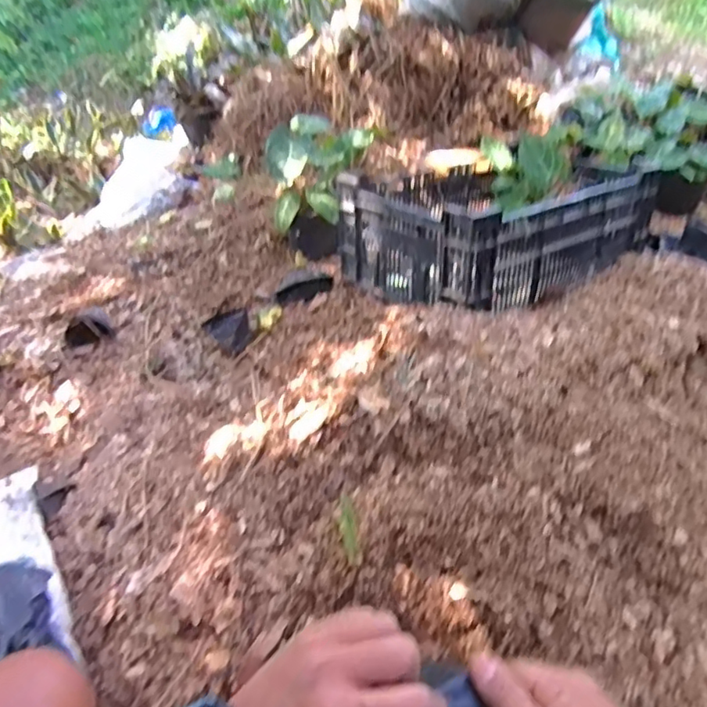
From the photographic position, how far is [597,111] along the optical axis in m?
1.765

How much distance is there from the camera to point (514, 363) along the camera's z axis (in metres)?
0.778

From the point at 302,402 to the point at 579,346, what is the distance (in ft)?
1.291

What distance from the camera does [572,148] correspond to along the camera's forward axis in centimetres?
168.6

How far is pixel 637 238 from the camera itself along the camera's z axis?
50.59 inches

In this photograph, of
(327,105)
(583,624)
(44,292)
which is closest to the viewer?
(583,624)

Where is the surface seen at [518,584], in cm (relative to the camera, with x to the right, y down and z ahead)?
(19.6, 27.5, 67.8)

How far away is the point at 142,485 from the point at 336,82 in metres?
1.523

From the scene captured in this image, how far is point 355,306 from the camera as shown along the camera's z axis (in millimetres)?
1168

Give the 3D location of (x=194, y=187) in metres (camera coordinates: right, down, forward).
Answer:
(-0.539, -0.563, 1.920)

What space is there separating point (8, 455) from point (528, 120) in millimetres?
1835

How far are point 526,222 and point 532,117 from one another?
112.6 cm

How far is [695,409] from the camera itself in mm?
786

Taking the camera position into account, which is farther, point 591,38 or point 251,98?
point 591,38

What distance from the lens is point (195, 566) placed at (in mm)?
711

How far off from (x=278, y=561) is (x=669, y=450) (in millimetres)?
513

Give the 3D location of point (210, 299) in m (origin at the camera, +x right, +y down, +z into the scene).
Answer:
(-0.359, -0.135, 1.429)

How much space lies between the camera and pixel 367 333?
1009mm

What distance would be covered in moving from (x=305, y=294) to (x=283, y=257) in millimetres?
194

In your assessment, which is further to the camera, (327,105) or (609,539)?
(327,105)

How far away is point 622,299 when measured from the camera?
0.890 metres

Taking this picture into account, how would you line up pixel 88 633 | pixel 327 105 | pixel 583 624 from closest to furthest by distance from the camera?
pixel 583 624 < pixel 88 633 < pixel 327 105

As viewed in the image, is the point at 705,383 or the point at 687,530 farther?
the point at 705,383
